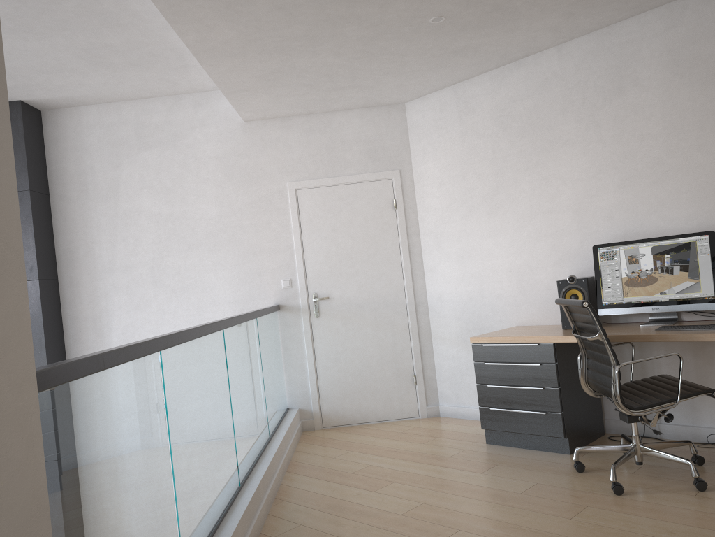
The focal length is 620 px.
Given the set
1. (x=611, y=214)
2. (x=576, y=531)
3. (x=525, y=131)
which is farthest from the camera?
(x=525, y=131)

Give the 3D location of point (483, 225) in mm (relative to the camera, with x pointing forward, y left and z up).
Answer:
(4850, -987, 336)

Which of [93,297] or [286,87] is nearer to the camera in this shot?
[286,87]

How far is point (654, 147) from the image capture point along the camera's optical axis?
391cm

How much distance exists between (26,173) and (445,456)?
3.97 metres

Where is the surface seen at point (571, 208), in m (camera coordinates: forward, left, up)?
(4.33, -1.50, 0.42)

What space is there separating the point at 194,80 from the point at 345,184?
4.93 feet

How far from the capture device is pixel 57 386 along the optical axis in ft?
4.90

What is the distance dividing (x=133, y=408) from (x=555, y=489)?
2324 millimetres

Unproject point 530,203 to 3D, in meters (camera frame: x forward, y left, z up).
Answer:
(4.55, -1.27, 0.47)

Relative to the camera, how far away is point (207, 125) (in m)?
5.36

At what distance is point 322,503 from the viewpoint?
11.4 ft

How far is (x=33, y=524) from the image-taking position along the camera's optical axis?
1.20 m

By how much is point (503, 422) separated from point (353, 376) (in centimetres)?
154

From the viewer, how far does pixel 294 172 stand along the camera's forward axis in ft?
17.5

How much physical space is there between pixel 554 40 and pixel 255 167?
258 centimetres

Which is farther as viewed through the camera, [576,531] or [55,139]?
[55,139]

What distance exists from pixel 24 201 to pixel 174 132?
4.36ft

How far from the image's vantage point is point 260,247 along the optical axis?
210 inches

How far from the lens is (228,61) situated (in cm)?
394

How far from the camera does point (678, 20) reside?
376cm

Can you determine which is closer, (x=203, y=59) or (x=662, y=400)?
(x=662, y=400)

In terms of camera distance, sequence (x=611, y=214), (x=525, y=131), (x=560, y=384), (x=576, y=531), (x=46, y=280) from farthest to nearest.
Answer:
(x=46, y=280)
(x=525, y=131)
(x=611, y=214)
(x=560, y=384)
(x=576, y=531)
